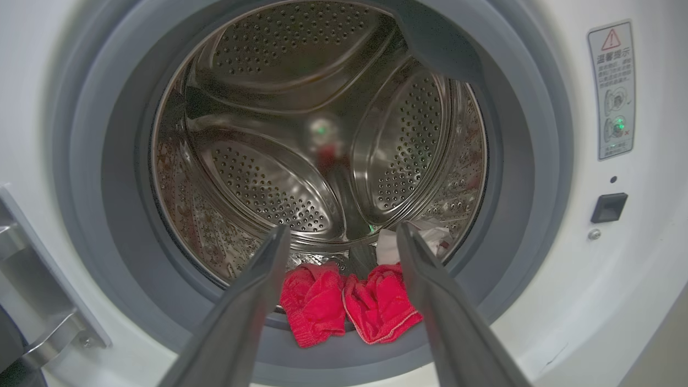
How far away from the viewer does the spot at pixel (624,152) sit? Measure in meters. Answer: 0.166 m
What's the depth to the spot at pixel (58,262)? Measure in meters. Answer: 0.173 m
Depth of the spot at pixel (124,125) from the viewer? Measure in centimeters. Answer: 15.2 cm
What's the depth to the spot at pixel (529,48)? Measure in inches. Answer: 5.2 in
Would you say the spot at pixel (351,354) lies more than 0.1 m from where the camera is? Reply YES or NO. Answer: YES
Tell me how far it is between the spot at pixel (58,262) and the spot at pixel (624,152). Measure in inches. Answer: 15.2 in
